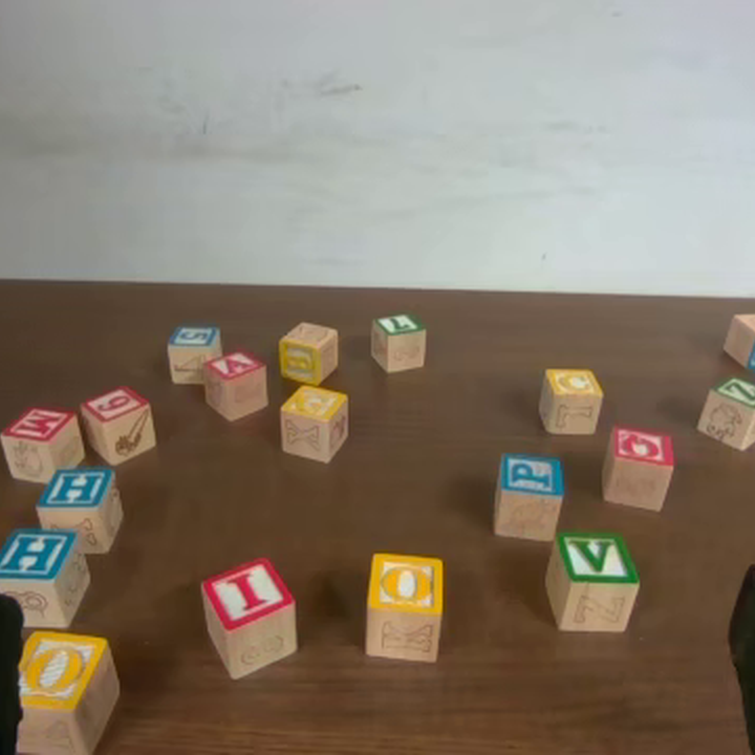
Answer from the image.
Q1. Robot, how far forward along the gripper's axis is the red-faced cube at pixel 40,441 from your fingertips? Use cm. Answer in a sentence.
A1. The red-faced cube at pixel 40,441 lies ahead of the gripper tips, along the gripper axis, by 25.6cm.

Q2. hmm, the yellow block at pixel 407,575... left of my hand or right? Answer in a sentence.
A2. Horizontally, the yellow block at pixel 407,575 is offset from the gripper to the right.

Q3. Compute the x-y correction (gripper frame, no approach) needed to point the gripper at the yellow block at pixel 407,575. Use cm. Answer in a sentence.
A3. To center the yellow block at pixel 407,575 on the tool axis, the gripper moves 2.2cm to the right and 13.0cm down.

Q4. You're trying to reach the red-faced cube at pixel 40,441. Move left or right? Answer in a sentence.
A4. With the gripper as reference, the red-faced cube at pixel 40,441 sits to the left.

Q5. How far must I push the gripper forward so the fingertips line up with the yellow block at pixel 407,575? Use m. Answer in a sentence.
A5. In the gripper's forward direction, the gap from the tips to the yellow block at pixel 407,575 measures 0.151m.

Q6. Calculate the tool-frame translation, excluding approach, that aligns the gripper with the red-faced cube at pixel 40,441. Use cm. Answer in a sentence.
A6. In gripper coordinates, pointing the fingers straight at the red-faced cube at pixel 40,441 calls for a shift of 17.7cm to the left and 12.8cm down.

